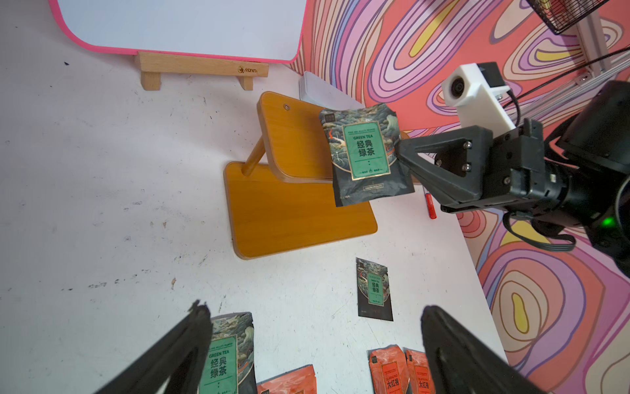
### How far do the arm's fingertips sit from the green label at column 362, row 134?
158 millimeters.

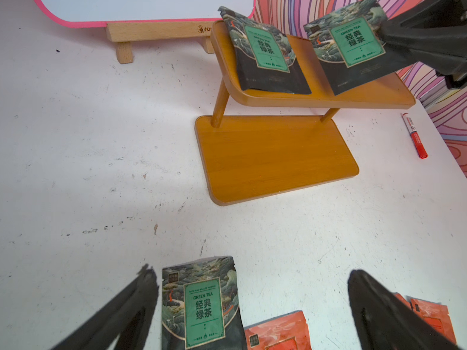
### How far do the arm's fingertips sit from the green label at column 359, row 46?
221 millimeters.

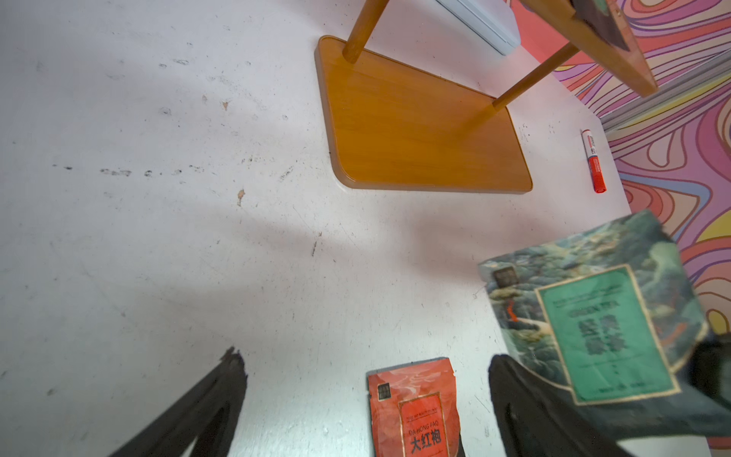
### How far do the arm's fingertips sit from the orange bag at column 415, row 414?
114 millimeters.

